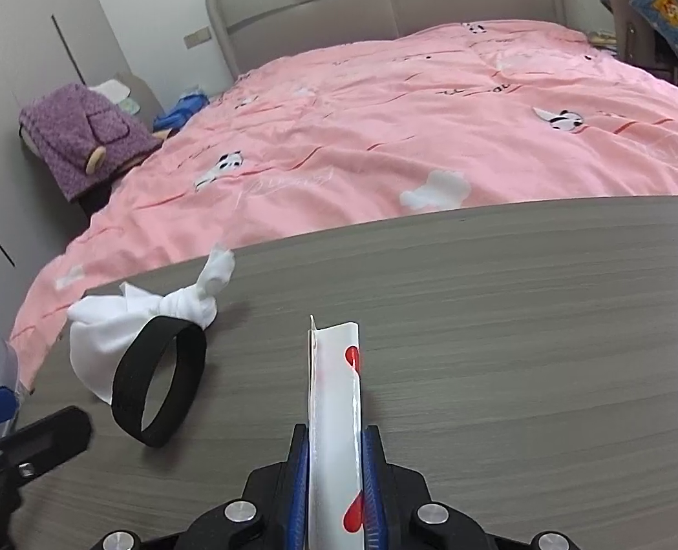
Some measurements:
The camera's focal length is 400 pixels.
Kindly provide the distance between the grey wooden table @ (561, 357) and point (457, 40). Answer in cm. 170
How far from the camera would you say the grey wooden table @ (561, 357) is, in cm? 15
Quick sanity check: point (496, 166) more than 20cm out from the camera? yes
